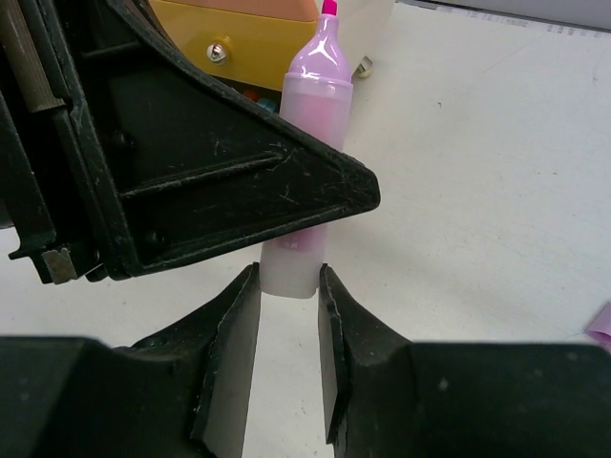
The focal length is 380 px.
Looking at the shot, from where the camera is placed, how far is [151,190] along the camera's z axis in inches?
4.12

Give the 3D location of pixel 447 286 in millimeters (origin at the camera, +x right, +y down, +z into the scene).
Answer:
(133, 49, 349)

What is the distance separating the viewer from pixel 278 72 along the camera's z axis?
0.36m

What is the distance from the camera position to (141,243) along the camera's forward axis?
0.348ft

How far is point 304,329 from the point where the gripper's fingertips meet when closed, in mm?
221

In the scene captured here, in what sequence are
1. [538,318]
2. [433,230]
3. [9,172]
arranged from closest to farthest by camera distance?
[9,172] < [538,318] < [433,230]

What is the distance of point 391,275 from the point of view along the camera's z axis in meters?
0.36

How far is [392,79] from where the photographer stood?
48.8 centimetres

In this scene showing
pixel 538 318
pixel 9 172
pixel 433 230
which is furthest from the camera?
pixel 433 230

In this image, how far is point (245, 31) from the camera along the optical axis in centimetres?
33.5

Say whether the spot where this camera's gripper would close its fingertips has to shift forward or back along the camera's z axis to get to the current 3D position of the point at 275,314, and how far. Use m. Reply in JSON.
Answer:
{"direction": "forward", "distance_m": 0.220}

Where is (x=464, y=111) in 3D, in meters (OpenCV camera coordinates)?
(0.189, -0.147, 0.441)

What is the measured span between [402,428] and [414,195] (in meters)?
0.39

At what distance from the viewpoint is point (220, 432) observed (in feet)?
0.25

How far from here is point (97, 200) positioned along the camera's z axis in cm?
9.9

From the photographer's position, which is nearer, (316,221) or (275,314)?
(316,221)

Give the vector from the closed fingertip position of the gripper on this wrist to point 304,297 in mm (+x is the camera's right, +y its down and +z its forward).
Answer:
(6, 6, -11)

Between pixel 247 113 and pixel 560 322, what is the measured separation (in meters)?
0.33

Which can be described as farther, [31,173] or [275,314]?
[275,314]

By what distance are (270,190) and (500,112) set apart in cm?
41.5

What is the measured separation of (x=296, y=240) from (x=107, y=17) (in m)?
0.08

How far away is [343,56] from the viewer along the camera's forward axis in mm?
124

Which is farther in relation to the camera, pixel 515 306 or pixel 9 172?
pixel 515 306

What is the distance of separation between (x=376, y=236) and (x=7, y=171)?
33.1 cm

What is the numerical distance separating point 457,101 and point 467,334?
0.28m

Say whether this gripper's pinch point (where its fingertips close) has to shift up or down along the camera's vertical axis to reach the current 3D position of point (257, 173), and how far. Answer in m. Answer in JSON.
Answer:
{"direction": "up", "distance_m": 0.035}

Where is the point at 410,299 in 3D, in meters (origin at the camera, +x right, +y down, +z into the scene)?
(0.098, 0.060, 0.351)
